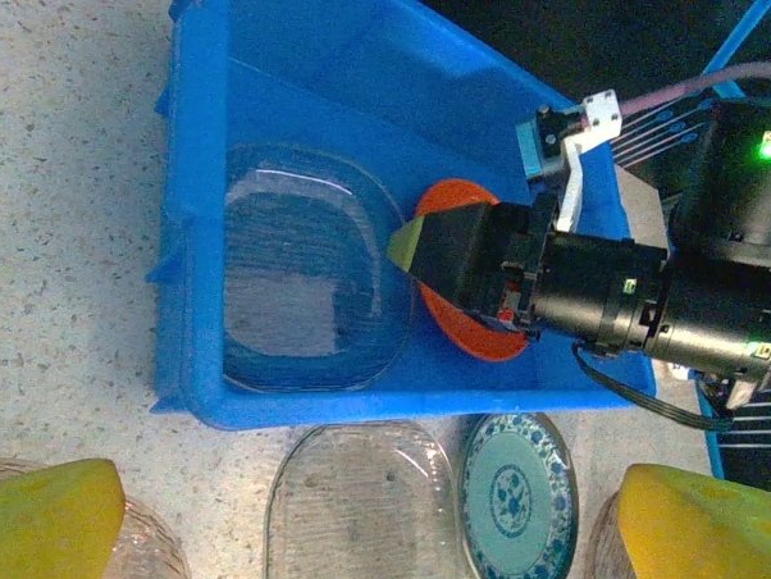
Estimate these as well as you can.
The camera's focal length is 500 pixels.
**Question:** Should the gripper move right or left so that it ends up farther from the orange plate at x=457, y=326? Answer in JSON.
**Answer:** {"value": "left"}

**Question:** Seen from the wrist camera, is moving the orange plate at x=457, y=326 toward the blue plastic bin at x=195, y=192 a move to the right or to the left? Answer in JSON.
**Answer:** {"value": "left"}

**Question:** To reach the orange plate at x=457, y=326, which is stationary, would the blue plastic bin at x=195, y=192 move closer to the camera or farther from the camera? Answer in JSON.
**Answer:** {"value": "farther"}

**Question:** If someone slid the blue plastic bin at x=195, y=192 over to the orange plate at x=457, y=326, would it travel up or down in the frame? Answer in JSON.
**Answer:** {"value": "down"}

